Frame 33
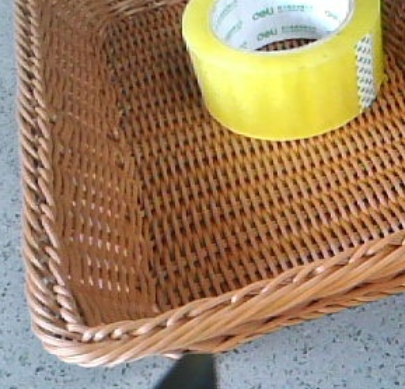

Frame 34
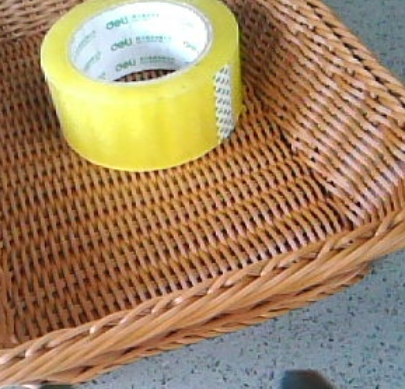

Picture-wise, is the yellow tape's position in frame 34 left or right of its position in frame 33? left
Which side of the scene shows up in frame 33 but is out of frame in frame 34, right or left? left
